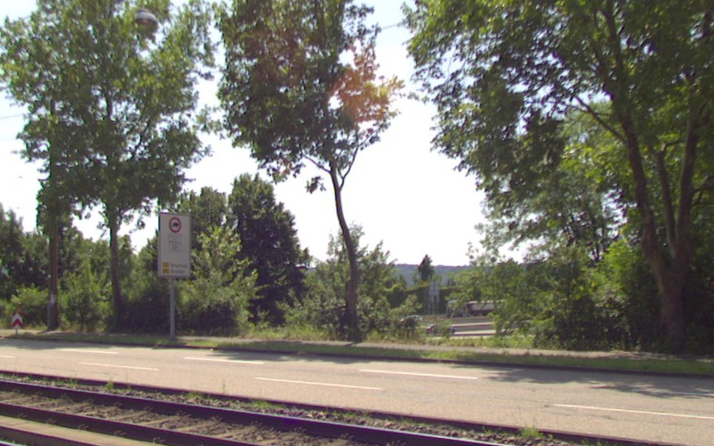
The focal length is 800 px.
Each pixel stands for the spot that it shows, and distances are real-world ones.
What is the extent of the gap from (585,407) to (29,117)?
33020 millimetres

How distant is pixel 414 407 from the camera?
11028 millimetres

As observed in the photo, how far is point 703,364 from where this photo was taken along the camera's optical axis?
66.4 feet

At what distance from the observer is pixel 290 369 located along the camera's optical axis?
18.3 m

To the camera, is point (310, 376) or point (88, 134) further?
point (88, 134)

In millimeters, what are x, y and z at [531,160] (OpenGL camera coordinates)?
(4694, 1632, -22522)

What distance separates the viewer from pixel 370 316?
1220 inches

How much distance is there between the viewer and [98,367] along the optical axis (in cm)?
1781

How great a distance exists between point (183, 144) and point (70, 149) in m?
6.43

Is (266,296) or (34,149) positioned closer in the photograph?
(34,149)

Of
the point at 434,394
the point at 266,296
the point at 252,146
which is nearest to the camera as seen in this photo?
the point at 434,394

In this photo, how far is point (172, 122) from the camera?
37997mm

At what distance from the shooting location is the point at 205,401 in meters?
10.9

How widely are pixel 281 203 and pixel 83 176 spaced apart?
81.7ft

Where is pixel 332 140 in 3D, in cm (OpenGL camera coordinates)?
(-88, 271, -2730)

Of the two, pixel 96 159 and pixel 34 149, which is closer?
pixel 34 149

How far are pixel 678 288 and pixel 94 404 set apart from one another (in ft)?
65.8

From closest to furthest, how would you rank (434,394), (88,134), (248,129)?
(434,394) → (248,129) → (88,134)

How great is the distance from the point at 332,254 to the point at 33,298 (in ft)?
58.6

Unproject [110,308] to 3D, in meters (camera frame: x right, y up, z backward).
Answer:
(-13.88, -4.60, -43.47)

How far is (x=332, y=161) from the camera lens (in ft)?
96.1

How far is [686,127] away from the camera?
26.5 metres

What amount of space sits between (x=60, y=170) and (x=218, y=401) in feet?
96.7
